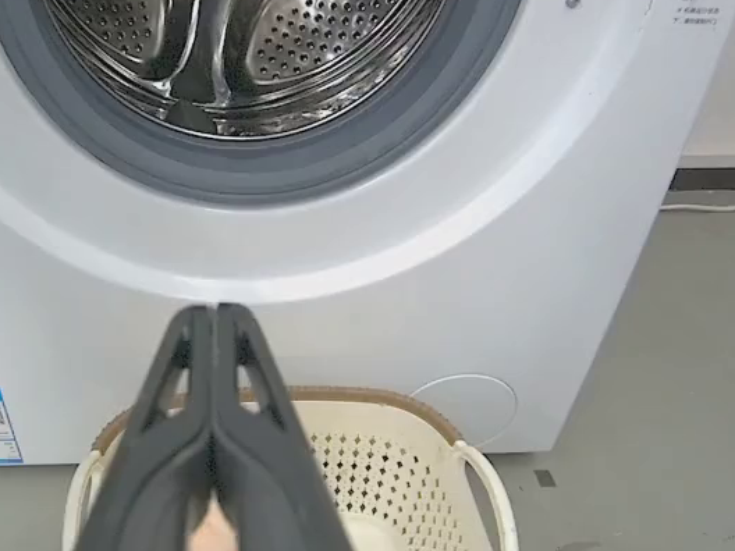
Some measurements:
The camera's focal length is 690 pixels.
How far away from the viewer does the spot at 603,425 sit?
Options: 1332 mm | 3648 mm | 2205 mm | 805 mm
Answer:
805 mm
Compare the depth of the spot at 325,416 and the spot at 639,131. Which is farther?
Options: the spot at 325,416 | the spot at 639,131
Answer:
the spot at 325,416
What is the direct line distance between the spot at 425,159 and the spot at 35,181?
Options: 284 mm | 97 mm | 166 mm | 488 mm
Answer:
284 mm
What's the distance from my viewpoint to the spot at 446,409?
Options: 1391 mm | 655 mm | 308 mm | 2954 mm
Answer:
655 mm
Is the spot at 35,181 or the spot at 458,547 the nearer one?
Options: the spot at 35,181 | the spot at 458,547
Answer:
the spot at 35,181
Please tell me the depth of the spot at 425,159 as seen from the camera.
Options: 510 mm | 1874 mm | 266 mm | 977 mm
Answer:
510 mm
